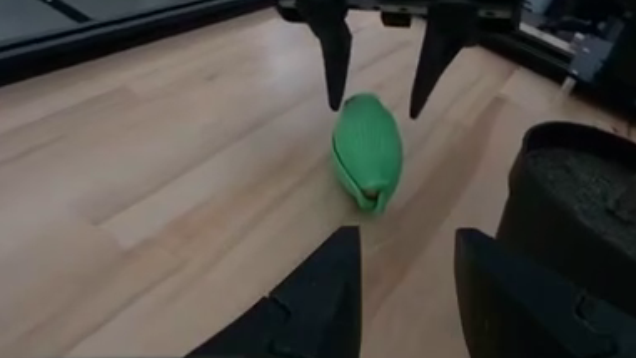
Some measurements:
So which is further, the point at <309, 82> or the point at <132, 240>? -> The point at <309, 82>
The point at <586, 46> closer than the point at <484, 194>? -> No
Find the depth of the point at <404, 91>. -> 50.6 cm
From the camera, how far is the point at <331, 144>? -> 40.1 cm
Where along the depth axis is the point at <242, 263>, counting from the camera? -> 29.1 cm
